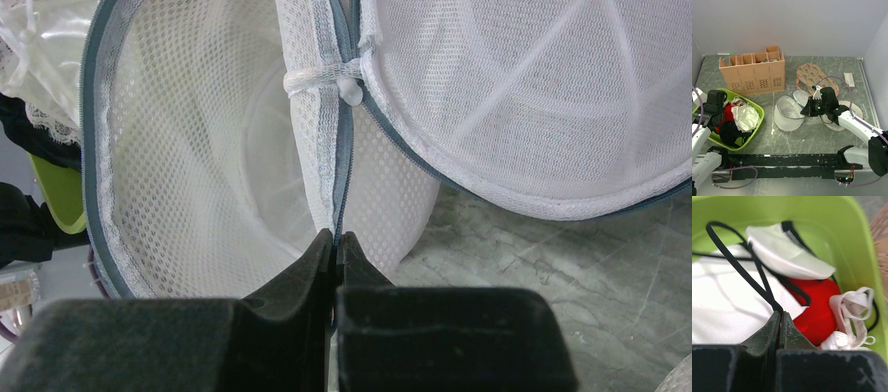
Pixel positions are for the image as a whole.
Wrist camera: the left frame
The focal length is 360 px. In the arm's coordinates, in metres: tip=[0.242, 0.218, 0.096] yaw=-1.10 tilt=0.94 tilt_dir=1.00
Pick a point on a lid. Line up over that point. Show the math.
Lid: pixel (531, 98)
Spot straight below the gripper: (380, 226)
Gap right in the picture ≈ 0.068 m
Gap up in the picture ≈ 0.054 m
Picture right, in the arm's axes = (cos(yaw), sin(yaw)) = (cos(-1.10), sin(-1.10)) = (0.454, -0.891)
Picture up, in the arm's axes = (-sin(yaw), cos(yaw)) = (0.891, 0.454)
Move = gap right * picture right + gap up * picture up = 0.068 * (0.454, -0.891) + 0.054 * (0.891, 0.454) = (0.079, -0.036) m
New position = tip + move = (0.242, 0.218) + (0.079, -0.036) = (0.321, 0.182) m
Length of the move = sqrt(0.079^2 + (-0.036)^2) = 0.087 m
Lined up already (within 0.02 m)? 0.087 >= 0.02, so no
